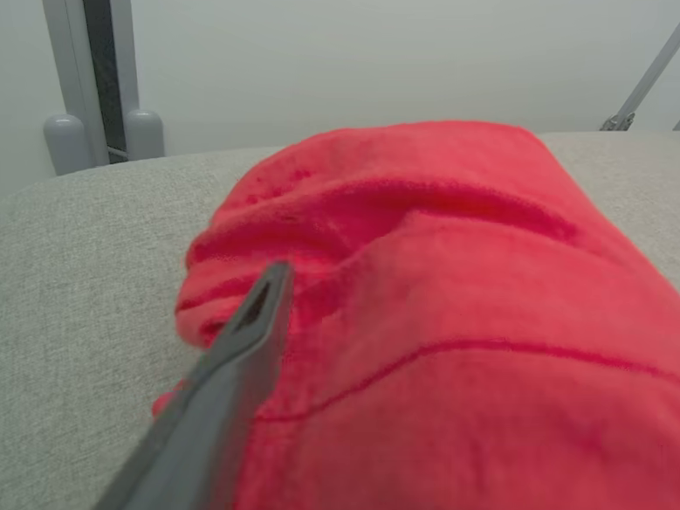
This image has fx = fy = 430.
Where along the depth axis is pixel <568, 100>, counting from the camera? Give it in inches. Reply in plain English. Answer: Pixel <568, 100> has a depth from the camera of 33.8 inches.
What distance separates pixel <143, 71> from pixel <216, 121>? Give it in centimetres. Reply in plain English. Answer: The distance separating pixel <143, 71> and pixel <216, 121> is roughly 10.3 centimetres.
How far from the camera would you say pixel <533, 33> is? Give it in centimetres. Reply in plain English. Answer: Pixel <533, 33> is at a depth of 67.8 centimetres.
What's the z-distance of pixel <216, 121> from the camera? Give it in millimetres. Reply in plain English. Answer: The estimated depth of pixel <216, 121> from the camera is 560 millimetres.
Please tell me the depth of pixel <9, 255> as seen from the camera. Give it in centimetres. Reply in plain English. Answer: The camera sees pixel <9, 255> at a depth of 21.2 centimetres.
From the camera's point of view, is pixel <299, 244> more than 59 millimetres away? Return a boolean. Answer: True
